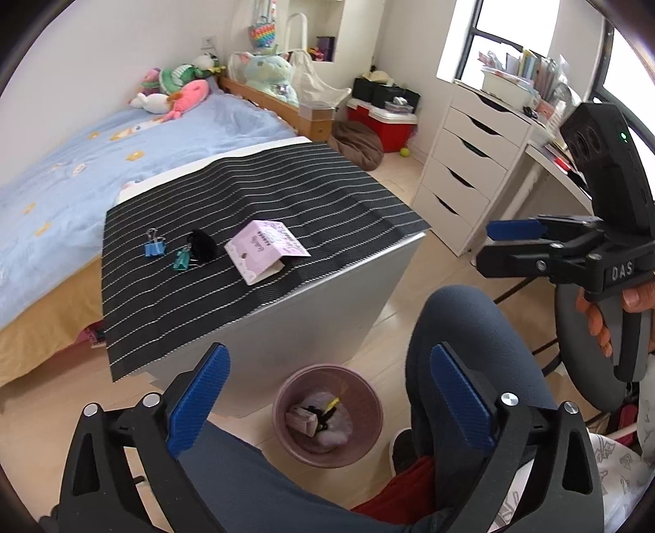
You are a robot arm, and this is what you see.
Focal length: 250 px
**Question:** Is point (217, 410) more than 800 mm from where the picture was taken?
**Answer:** nope

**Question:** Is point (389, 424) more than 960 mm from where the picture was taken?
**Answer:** nope

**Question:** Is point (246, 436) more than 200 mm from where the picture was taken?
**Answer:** yep

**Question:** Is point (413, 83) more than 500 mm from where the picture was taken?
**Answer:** yep

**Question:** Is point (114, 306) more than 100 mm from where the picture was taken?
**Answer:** yep

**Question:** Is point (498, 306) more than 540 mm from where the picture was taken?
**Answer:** yep

